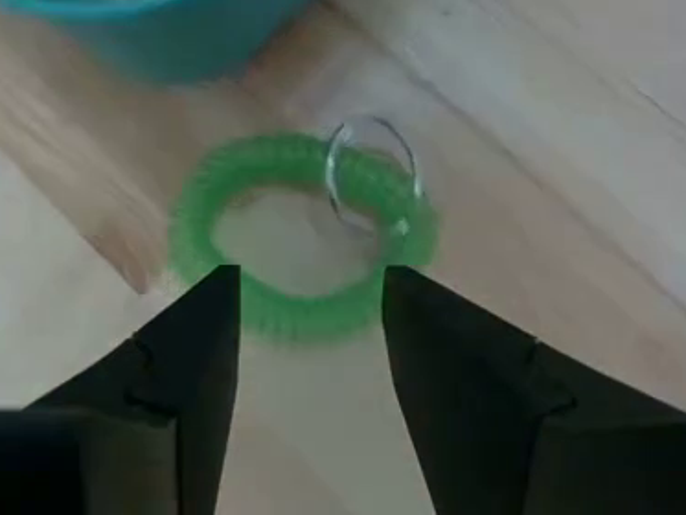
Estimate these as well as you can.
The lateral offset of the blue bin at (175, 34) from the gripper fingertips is twenty-four millimetres to the left.
